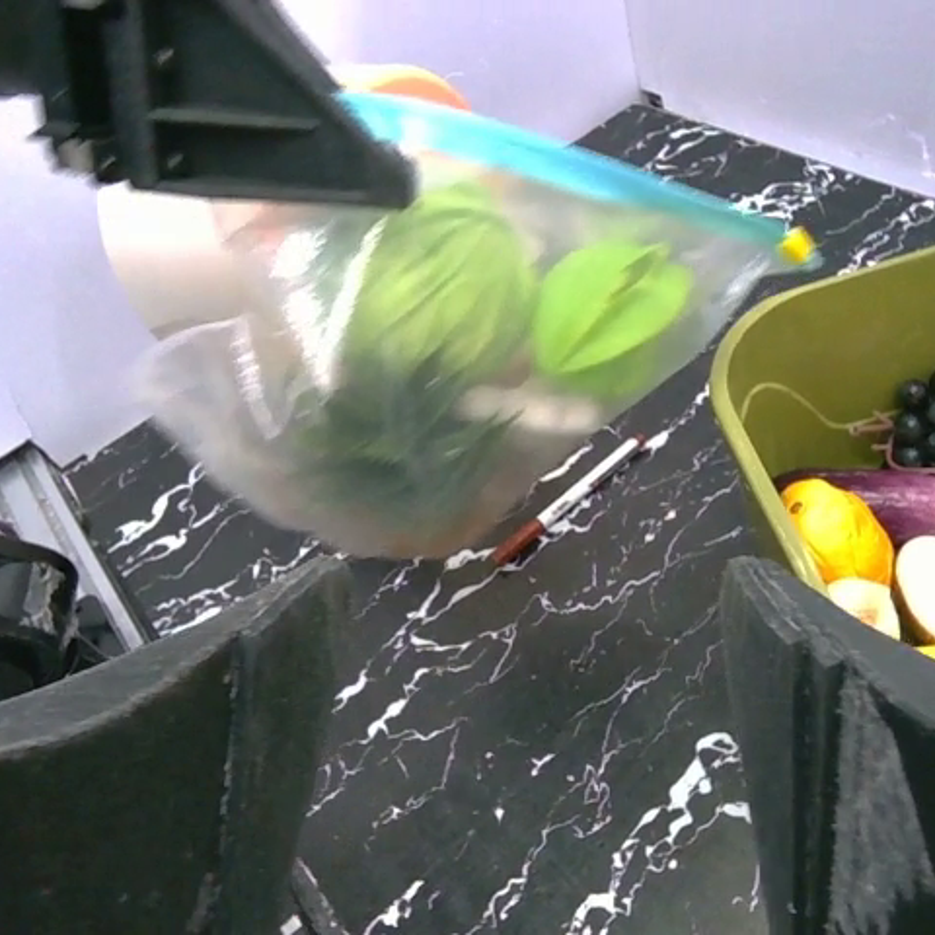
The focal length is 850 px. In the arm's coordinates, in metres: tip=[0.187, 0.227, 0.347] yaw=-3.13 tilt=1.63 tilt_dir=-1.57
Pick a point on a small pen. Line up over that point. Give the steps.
Small pen: at (563, 503)
Going straight down, the gripper lands: below the picture
Error right in the picture ≈ -0.064 m
Error up in the picture ≈ 0.299 m
Picture right, in the arm's axes = (cos(yaw), sin(yaw)) = (cos(-3.13), sin(-3.13)) = (-1.000, -0.012)
Picture up, in the arm's axes = (-sin(yaw), cos(yaw)) = (0.012, -1.000)
Move = error right × picture right + error up × picture up = -0.064 × (-1.000, -0.012) + 0.299 × (0.012, -1.000) = (0.068, -0.298) m
New position = tip + move = (0.187, 0.227) + (0.068, -0.298) = (0.255, -0.071) m
Distance to move = √(0.068² + (-0.298)²) = 0.306 m
Lined up before the move (within 0.02 m)? 0.306 ≥ 0.02, so no
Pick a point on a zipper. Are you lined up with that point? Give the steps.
Zipper: at (571, 172)
Going straight down, the gripper lands: below the picture
Error right in the picture ≈ 0.005 m
Error up in the picture ≈ 0.173 m
Picture right, in the arm's axes = (cos(yaw), sin(yaw)) = (cos(-3.13), sin(-3.13)) = (-1.000, -0.012)
Picture up, in the arm's axes = (-sin(yaw), cos(yaw)) = (0.012, -1.000)
Move = error right × picture right + error up × picture up = 0.005 × (-1.000, -0.012) + 0.173 × (0.012, -1.000) = (-0.003, -0.173) m
New position = tip + move = (0.187, 0.227) + (-0.003, -0.173) = (0.184, 0.054) m
Distance to move = √((-0.003)² + (-0.173)²) = 0.173 m
Lined up (within 0.02 m)? 0.173 ≥ 0.02, so no
